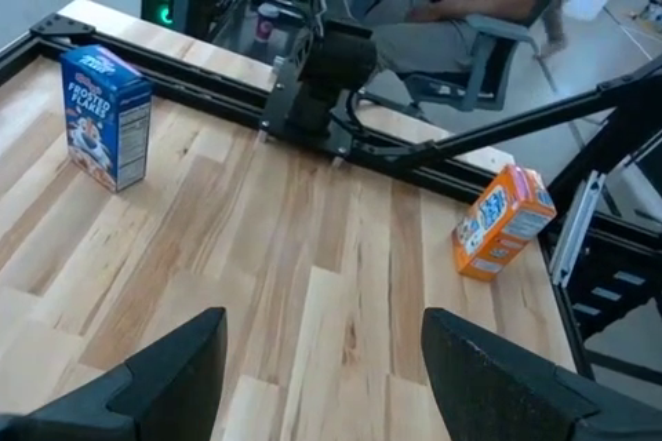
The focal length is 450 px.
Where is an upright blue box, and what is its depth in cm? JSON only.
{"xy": [108, 113], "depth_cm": 40.5}
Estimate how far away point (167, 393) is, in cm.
6.8
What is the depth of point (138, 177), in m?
0.483
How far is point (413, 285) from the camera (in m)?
0.506
